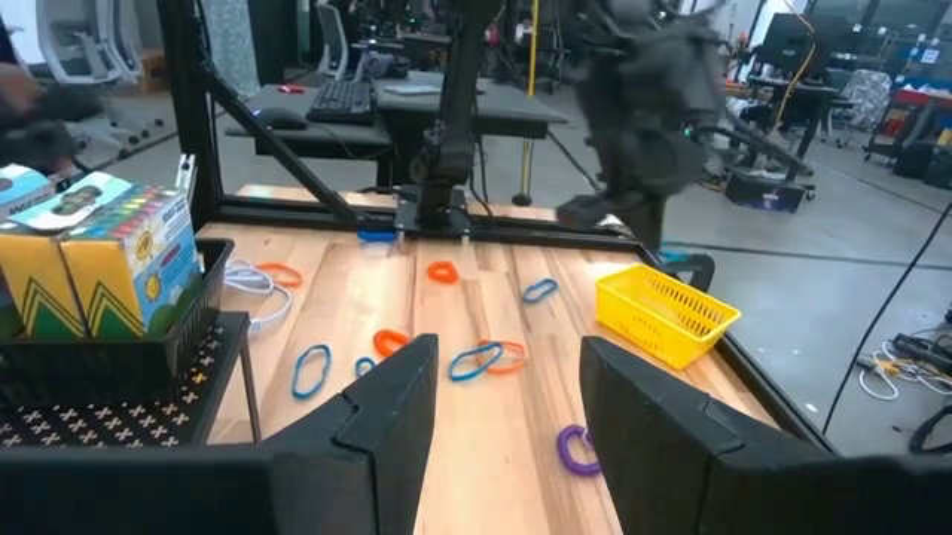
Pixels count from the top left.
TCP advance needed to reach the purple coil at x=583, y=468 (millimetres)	236
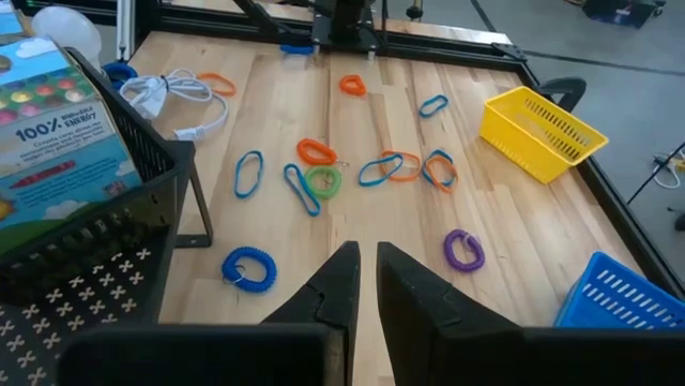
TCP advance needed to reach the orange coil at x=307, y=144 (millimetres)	381
